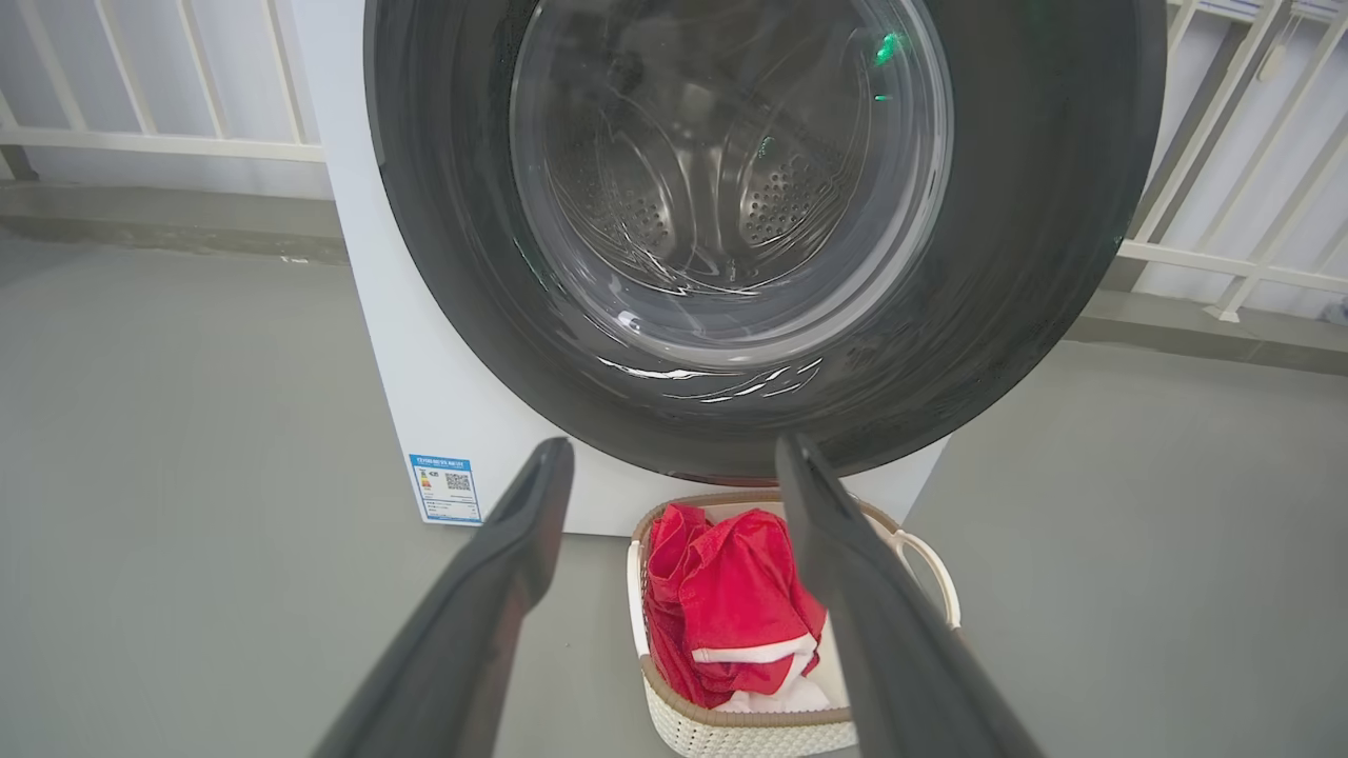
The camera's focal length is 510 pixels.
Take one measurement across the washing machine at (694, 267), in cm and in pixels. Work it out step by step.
Physical span ≈ 59.4 cm
Endpoints: (353, 267), (1106, 267)
Span in the image = 1106 − 353 = 753 px
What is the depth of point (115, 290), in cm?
113.6
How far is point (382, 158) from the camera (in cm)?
38.1
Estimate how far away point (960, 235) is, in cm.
36.8
